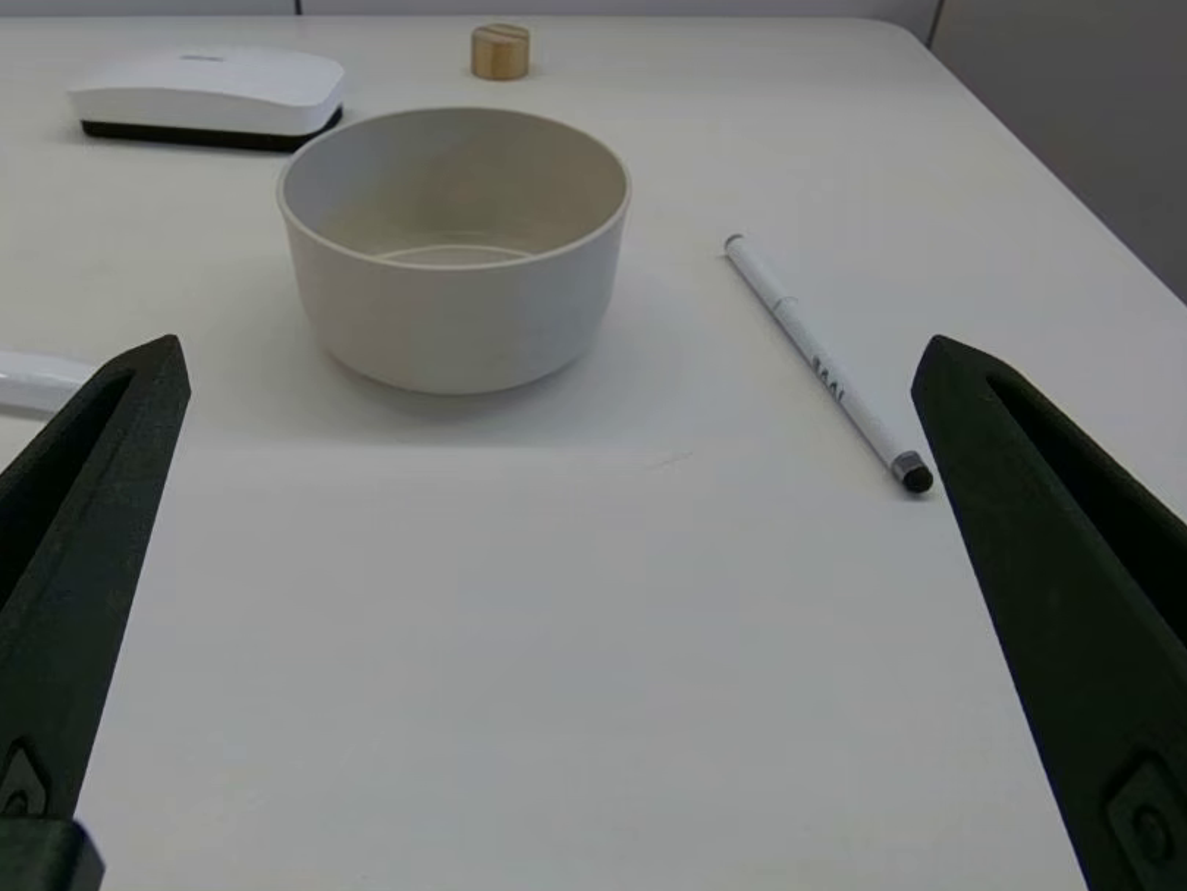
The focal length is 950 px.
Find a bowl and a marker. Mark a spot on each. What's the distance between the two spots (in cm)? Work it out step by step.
Bowl: pixel (454, 206), depth ≈ 34.2 cm
Marker: pixel (904, 463), depth ≈ 25.0 cm
Offset in the image plane ≈ 14.9 cm
Depth offset = 34.2 - 25.0 = 9.2 cm
Straight-line distance = √(offset in the image plane² + depth offset²) = √(14.9² + 9.2²) = 17.5 cm
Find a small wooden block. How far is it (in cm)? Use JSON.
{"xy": [499, 40], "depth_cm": 49.0}
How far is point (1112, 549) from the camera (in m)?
0.091
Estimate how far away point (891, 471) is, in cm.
25.4
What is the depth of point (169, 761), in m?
0.188
